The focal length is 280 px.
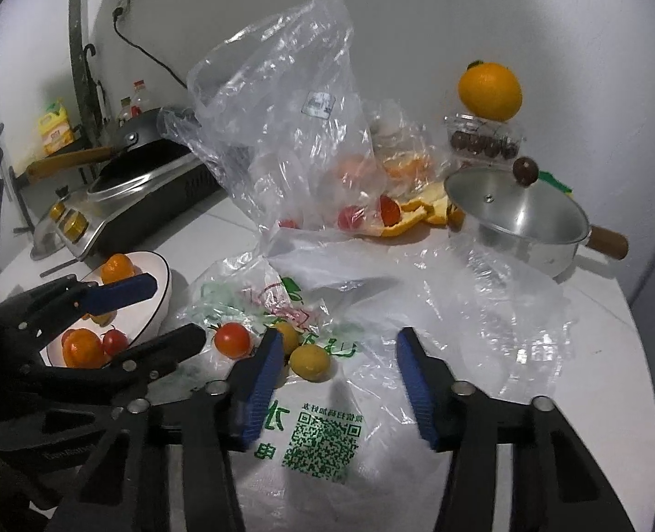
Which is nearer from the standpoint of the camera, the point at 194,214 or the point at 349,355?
the point at 349,355

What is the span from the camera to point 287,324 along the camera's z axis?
0.679 ft

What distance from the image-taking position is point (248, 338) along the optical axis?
0.670 feet

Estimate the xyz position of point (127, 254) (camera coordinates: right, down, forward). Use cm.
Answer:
(-24.9, -1.3, 28.7)

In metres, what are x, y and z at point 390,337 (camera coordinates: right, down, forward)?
(0.043, 0.050, 0.189)

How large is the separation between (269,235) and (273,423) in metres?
0.139

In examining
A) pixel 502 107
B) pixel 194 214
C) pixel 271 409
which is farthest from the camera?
pixel 194 214

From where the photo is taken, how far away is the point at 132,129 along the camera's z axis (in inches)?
16.03

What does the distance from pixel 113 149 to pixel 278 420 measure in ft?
1.695

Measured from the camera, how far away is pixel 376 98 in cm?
46.4

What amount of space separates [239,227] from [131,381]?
0.291 meters

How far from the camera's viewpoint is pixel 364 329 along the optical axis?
197mm

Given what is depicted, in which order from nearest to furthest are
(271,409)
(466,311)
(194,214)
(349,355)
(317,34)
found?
(466,311) → (271,409) → (349,355) → (317,34) → (194,214)

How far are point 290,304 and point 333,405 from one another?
8.4cm

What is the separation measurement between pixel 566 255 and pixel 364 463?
235 mm

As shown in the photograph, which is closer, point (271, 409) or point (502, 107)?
point (271, 409)

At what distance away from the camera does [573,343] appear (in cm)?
17.1

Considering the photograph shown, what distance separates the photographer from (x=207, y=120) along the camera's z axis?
0.267 metres

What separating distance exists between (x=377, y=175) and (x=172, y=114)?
37.1cm

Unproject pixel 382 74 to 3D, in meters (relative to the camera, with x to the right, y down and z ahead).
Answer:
(0.099, -0.356, 0.430)

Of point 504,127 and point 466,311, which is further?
point 504,127

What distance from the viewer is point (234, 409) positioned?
0.073m

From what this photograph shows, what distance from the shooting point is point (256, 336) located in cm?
22.1
